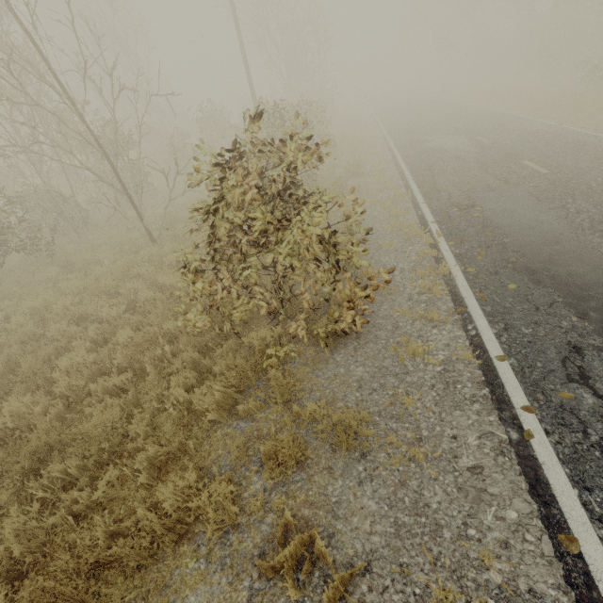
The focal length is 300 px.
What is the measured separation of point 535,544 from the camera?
2.62 metres

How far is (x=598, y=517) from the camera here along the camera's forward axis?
2.60 meters

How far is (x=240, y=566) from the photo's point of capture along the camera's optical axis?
114 inches

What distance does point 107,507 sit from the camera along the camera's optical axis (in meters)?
3.73

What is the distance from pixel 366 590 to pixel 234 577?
48.2 inches

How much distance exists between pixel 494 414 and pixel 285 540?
2744 mm

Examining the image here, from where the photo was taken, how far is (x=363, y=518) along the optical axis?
3.03m

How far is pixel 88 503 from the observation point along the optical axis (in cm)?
366

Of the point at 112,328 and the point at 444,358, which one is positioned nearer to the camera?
the point at 444,358

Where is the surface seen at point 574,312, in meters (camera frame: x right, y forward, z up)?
(4.03, 4.45, -0.16)

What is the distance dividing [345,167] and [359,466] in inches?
499

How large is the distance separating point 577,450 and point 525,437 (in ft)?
1.39

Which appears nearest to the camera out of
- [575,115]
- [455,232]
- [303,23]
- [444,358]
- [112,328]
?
[444,358]

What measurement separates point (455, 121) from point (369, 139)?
5121 mm

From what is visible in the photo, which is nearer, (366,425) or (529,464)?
(529,464)

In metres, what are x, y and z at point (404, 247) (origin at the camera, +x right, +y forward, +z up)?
(2.51, 7.35, 1.32)

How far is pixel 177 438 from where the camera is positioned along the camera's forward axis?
4.04 metres

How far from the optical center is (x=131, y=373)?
5.14 metres

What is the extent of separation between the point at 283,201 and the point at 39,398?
16.8 ft

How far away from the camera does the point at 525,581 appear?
97.0 inches

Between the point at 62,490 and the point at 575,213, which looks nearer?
the point at 62,490

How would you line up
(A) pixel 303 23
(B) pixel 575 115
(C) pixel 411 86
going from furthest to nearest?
(C) pixel 411 86, (A) pixel 303 23, (B) pixel 575 115

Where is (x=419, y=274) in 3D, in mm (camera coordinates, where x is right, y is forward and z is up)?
(2430, 6195, 552)
